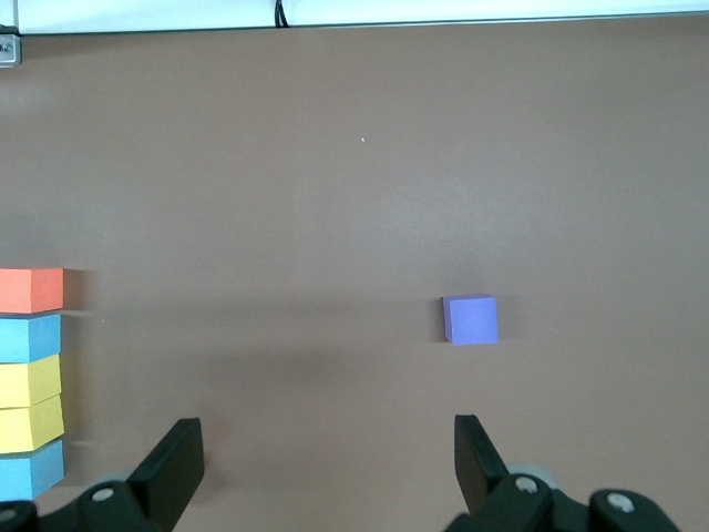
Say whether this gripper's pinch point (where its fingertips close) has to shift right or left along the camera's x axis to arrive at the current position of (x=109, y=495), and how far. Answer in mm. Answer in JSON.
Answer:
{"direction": "left", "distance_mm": 49}

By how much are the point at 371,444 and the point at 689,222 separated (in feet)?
1.808

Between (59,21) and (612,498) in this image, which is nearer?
(612,498)

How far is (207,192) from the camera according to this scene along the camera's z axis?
24.57 inches

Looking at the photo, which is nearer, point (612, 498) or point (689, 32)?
point (612, 498)

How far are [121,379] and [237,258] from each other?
0.257m

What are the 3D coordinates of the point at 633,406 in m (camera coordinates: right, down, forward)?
(0.395, 0.199, 0.609)

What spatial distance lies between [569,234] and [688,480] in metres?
0.392

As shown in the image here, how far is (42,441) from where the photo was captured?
0.610 meters

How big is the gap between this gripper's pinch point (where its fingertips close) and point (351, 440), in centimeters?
50.5

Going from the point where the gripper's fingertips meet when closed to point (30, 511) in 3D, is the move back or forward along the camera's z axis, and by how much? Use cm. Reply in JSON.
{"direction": "back", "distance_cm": 6.6}

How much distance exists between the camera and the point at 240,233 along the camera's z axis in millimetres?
625

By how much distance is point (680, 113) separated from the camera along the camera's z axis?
589mm

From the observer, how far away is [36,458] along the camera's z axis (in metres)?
0.598

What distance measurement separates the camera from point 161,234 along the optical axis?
2.067ft

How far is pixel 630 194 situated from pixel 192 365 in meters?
0.678

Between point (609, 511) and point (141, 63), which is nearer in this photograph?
point (609, 511)

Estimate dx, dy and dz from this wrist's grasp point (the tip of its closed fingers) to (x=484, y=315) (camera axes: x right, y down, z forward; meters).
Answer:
(0.176, 0.002, 0.393)

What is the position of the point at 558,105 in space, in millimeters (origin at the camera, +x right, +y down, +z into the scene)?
(283, -227, 597)

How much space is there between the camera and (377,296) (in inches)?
24.42

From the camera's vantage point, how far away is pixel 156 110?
623 millimetres

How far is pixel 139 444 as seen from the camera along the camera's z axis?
64.5 cm

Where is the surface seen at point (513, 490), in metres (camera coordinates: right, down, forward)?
(0.037, 0.053, 0.102)

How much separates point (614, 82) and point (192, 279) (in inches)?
26.10

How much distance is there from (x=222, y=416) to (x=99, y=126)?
18.36 inches
